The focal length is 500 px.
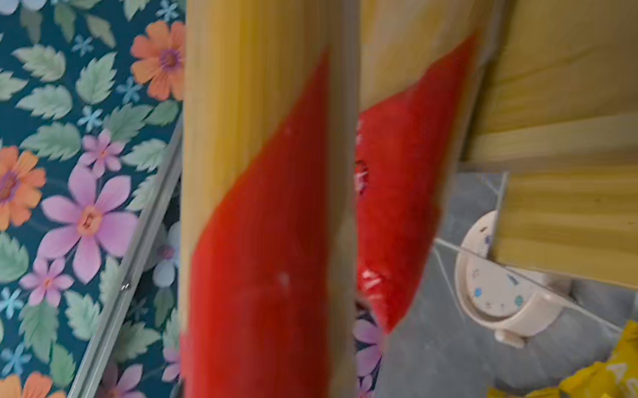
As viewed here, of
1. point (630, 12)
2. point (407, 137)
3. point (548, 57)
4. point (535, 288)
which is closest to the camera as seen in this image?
point (630, 12)

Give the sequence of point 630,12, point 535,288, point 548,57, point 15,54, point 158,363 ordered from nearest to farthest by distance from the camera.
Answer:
1. point 630,12
2. point 548,57
3. point 535,288
4. point 15,54
5. point 158,363

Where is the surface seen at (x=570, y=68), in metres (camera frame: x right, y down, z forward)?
(0.081, -0.042, 0.173)

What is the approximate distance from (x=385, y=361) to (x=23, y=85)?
63.5cm

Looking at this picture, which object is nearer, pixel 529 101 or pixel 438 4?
pixel 529 101

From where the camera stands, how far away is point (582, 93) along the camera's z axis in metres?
0.168

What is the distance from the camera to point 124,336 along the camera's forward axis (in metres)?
0.696

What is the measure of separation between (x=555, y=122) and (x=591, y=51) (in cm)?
2.4

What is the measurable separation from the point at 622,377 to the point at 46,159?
26.43 inches

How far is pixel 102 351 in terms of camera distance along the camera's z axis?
650 millimetres

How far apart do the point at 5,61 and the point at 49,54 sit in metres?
0.060

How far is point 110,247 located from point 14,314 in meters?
0.143

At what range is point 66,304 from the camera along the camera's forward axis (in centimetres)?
66.1

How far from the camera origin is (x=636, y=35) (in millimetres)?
156

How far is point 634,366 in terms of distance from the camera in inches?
18.11

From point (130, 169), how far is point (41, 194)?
0.126 m

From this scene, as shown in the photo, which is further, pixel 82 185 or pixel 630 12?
pixel 82 185

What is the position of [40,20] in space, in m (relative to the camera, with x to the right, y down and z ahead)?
(-0.403, -0.243, 0.641)

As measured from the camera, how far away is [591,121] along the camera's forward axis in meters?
0.164

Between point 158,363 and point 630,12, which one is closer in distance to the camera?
point 630,12

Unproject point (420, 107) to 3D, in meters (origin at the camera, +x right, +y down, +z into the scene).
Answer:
(0.039, -0.036, 0.201)

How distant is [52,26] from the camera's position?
647 mm

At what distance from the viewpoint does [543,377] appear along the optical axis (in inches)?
21.93
